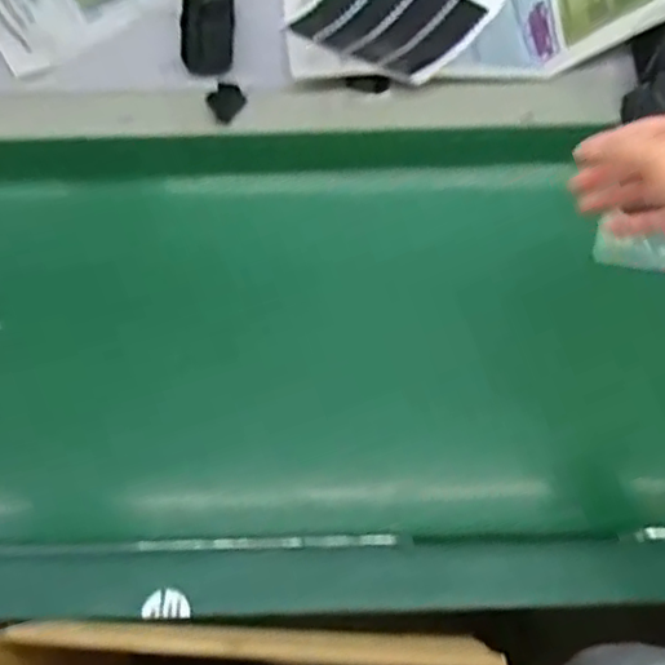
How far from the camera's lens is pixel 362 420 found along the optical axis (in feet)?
2.758

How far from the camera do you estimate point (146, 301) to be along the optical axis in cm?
79.1

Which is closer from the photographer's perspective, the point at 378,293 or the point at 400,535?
the point at 400,535

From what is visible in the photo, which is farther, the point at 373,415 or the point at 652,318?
the point at 373,415

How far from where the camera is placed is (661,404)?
73.8 cm

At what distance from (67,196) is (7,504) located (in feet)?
0.928

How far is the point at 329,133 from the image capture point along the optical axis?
0.807 meters

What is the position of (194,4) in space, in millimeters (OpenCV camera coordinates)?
(-138, -328, 830)

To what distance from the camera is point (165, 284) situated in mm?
799

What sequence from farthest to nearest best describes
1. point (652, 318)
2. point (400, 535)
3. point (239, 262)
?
1. point (239, 262)
2. point (652, 318)
3. point (400, 535)

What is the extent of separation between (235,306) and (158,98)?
21.3 centimetres

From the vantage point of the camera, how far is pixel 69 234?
2.471 feet

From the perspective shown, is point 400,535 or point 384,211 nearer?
point 400,535

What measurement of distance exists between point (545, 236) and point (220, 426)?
38.1 centimetres

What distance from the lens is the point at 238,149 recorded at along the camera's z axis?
803mm

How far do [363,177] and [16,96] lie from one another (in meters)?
0.344

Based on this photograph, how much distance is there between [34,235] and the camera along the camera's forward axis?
0.736 metres

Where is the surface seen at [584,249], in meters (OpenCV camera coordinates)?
(0.246, -0.080, 0.765)

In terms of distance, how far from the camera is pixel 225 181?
80.8cm

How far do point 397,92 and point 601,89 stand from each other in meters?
0.209

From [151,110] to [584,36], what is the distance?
434mm

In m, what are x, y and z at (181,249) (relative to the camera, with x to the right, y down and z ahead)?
(-0.150, -0.081, 0.803)

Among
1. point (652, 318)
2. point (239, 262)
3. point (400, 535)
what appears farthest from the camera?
point (239, 262)
